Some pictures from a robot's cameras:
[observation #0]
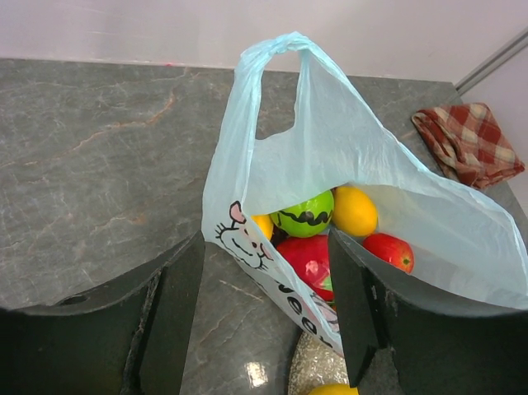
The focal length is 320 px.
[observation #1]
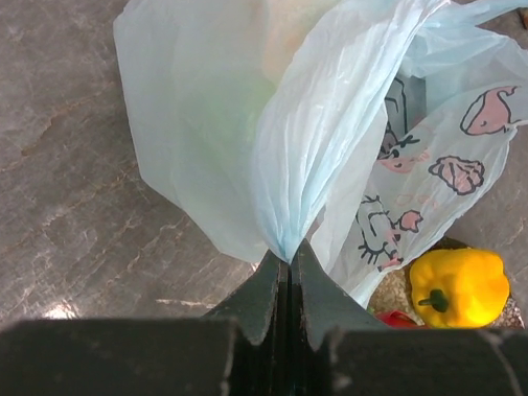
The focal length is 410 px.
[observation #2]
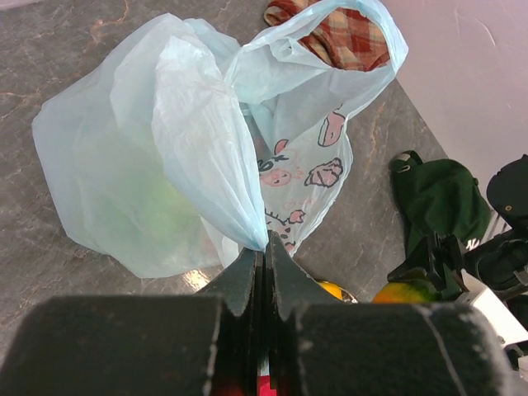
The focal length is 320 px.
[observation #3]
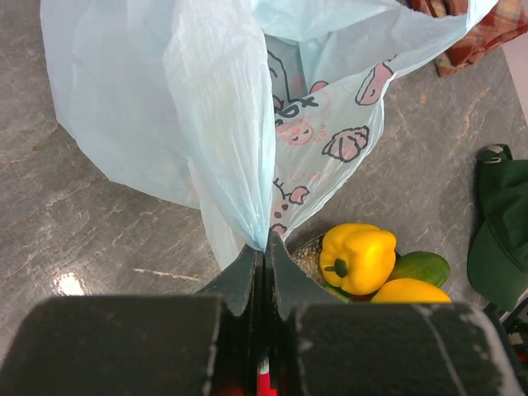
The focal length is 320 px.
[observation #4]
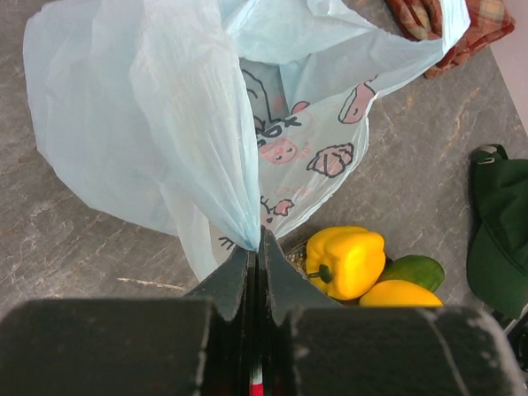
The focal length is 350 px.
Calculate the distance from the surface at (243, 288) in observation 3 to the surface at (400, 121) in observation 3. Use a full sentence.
The surface at (243, 288) in observation 3 and the surface at (400, 121) in observation 3 sit about 47.4 centimeters from each other.

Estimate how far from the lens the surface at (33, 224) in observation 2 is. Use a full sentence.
The camera depth at the surface at (33, 224) in observation 2 is 31.9 centimeters.

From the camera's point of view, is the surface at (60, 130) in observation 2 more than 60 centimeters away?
no

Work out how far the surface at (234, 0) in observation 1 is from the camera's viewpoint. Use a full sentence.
The z-distance from the camera to the surface at (234, 0) in observation 1 is 22.1 centimeters.

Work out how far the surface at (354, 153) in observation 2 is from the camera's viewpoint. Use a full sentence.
Seen from the camera, the surface at (354, 153) in observation 2 lies at a depth of 57.2 centimeters.

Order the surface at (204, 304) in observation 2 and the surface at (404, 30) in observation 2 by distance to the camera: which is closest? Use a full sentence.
In the comparison between the surface at (204, 304) in observation 2 and the surface at (404, 30) in observation 2, the closer to the camera is the surface at (204, 304) in observation 2.

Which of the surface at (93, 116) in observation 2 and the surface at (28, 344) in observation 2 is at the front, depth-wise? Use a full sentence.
In the comparison between the surface at (93, 116) in observation 2 and the surface at (28, 344) in observation 2, the closer to the camera is the surface at (28, 344) in observation 2.

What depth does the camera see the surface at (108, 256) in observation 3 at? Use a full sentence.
Looking through the camera, the surface at (108, 256) in observation 3 is about 30.8 centimeters away.

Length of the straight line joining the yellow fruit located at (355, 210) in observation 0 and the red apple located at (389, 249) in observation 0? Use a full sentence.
The yellow fruit located at (355, 210) in observation 0 and the red apple located at (389, 249) in observation 0 sit about 7.2 centimeters from each other.

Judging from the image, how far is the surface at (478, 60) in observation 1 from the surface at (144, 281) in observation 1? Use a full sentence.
The actual distance between the surface at (478, 60) in observation 1 and the surface at (144, 281) in observation 1 is close to 31.7 centimeters.

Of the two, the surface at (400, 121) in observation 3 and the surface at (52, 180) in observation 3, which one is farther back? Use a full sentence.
In terms of distance to the camera, between the surface at (400, 121) in observation 3 and the surface at (52, 180) in observation 3 the larger belongs to the surface at (400, 121) in observation 3.

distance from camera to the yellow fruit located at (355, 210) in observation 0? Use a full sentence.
The camera is separated from the yellow fruit located at (355, 210) in observation 0 by 42.7 centimeters.

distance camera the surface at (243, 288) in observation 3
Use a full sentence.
The distance from the camera to the surface at (243, 288) in observation 3 is 8.4 centimeters.

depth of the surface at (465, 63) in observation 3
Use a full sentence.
The distance from the camera to the surface at (465, 63) in observation 3 is 54.4 centimeters.

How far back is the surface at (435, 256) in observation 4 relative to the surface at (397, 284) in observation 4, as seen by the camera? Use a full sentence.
How much farther the surface at (435, 256) in observation 4 is than the surface at (397, 284) in observation 4 from the camera: 16.0 centimeters.

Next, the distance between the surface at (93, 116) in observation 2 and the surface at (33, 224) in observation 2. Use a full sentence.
The estimated distance from the surface at (33, 224) in observation 2 to the surface at (93, 116) in observation 2 is 12.6 centimeters.

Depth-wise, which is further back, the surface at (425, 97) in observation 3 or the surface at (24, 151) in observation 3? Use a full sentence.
Given the surface at (425, 97) in observation 3 and the surface at (24, 151) in observation 3, the farther one from the lens is the surface at (425, 97) in observation 3.

